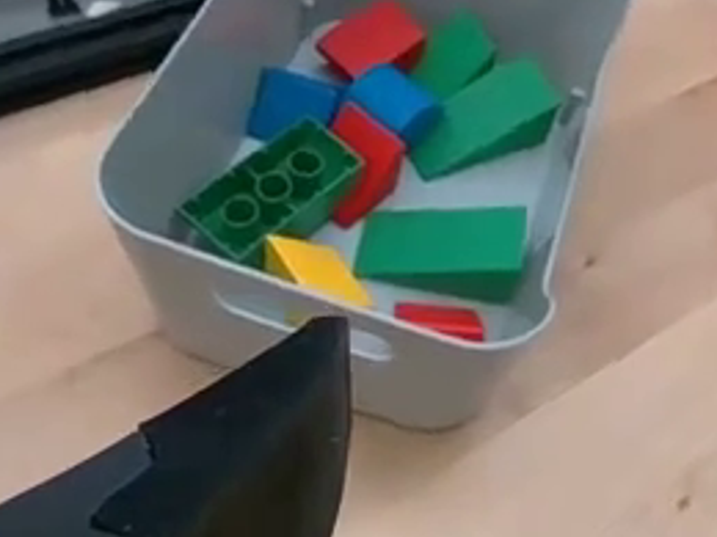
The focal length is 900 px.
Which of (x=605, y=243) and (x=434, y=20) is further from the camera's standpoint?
(x=434, y=20)

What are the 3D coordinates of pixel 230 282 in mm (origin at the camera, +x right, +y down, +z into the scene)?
(-36, 4, 267)

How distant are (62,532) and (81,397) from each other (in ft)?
0.866

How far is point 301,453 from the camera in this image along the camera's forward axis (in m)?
0.091

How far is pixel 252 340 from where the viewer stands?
0.298m

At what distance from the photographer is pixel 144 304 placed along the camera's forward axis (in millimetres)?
338

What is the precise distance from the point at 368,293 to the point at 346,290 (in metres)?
0.012

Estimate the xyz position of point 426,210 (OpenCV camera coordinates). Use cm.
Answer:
(2.7, -2.3, 34.9)

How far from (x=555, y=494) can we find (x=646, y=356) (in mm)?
69

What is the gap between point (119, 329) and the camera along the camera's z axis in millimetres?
332

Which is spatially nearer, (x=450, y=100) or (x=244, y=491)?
(x=244, y=491)

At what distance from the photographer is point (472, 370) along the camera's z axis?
10.60 inches

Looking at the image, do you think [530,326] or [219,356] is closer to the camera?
[530,326]

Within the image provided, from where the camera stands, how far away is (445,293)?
341 millimetres

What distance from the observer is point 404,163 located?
375mm

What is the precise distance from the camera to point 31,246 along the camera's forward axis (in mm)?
347

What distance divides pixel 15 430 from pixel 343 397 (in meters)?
0.236

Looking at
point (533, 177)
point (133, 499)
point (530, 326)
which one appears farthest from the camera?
point (533, 177)

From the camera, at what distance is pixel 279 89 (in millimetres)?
372

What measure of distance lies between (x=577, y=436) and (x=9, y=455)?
190 mm

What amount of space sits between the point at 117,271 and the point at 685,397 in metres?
0.217

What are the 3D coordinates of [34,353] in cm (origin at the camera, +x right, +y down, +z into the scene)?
(-10.8, 2.8, 32.5)

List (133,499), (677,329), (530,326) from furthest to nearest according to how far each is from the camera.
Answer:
(677,329), (530,326), (133,499)
